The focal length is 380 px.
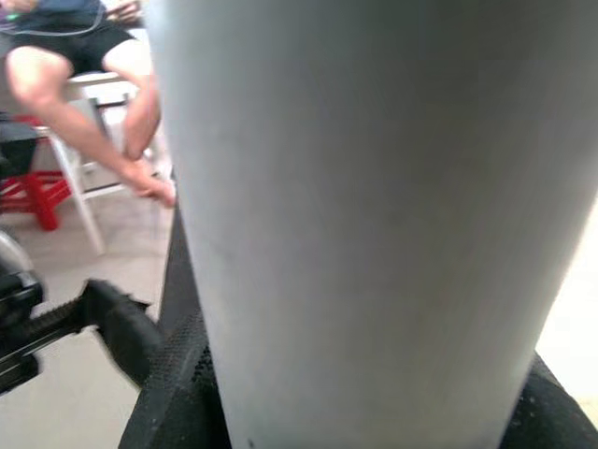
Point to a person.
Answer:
(85, 65)

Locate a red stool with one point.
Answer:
(33, 191)

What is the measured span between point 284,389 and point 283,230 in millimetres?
28

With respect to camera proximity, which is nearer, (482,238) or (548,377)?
(482,238)

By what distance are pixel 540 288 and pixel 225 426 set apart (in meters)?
0.052

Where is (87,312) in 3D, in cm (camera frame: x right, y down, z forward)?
(-9.6, 4.2, 17.0)

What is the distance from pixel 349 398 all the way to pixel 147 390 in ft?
0.106

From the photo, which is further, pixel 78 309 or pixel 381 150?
pixel 78 309

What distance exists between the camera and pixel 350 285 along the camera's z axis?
4.4 centimetres

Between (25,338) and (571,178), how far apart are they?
0.650 feet

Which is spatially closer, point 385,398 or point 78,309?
point 385,398

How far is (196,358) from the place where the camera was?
6.4 cm

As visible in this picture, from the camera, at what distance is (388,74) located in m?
0.035

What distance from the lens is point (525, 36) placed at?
0.110 ft

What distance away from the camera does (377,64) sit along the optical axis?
0.034m

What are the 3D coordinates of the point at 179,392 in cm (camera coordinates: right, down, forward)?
(-1.9, 2.8, 6.1)

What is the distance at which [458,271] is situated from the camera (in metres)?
0.044

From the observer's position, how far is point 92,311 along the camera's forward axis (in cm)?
16.7

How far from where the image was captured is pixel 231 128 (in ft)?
0.133
